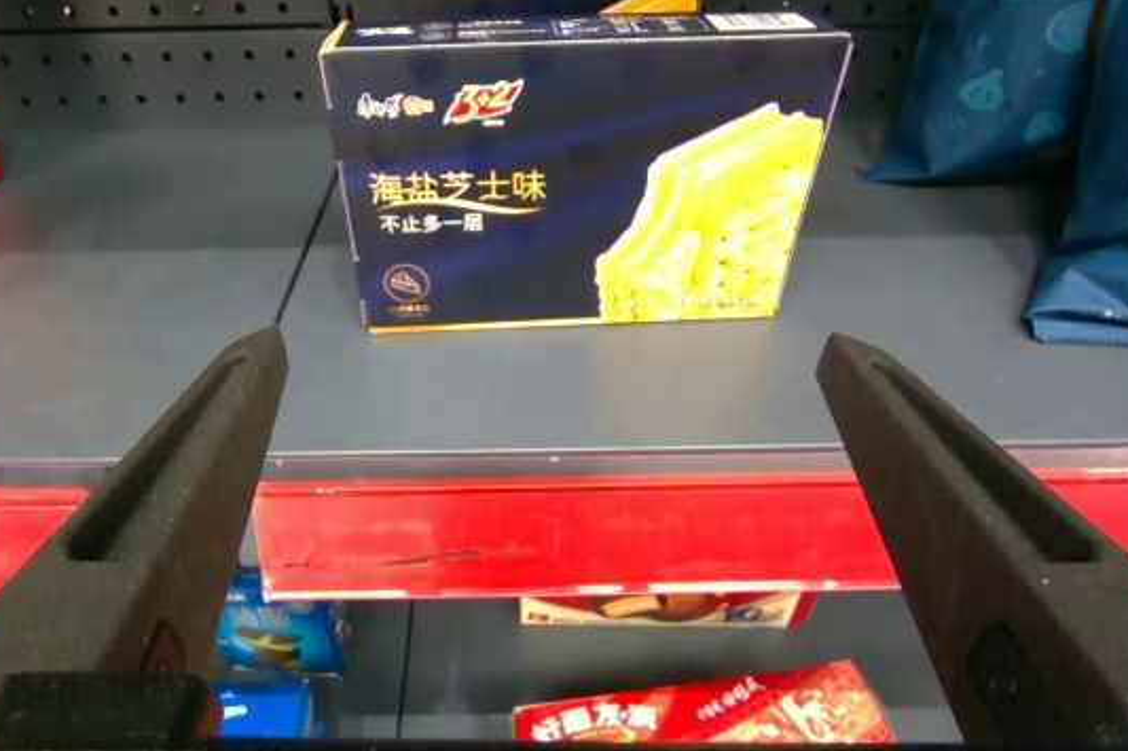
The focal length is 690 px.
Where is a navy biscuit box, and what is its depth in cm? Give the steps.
Pixel: (580, 153)
Edge pixels: (341, 178), (815, 162)
Apparent span = sqrt((815 - 341)^2 + (178 - 162)^2) = 474 px
True span: about 16.6 cm
Depth = focal length * true span / apparent span = 690 * 16.6 / 474 = 24.2 cm
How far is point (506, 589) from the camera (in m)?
0.232
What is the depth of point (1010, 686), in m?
0.074
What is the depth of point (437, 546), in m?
0.227
